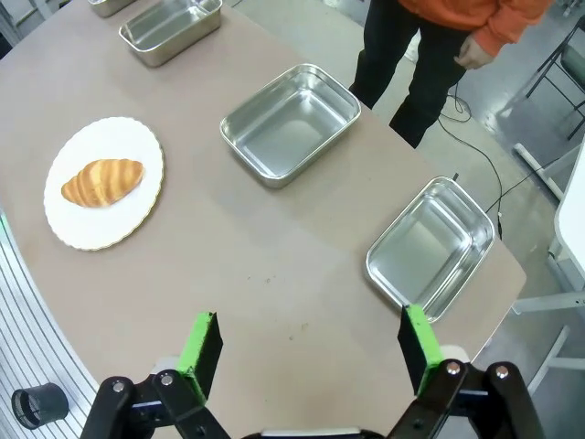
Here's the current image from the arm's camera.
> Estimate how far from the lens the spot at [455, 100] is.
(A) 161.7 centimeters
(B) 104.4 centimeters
A
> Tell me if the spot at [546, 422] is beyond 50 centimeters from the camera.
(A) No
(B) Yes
B
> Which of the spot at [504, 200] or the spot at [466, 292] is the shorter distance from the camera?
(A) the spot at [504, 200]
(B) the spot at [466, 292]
B
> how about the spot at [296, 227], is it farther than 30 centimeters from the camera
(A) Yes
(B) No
A
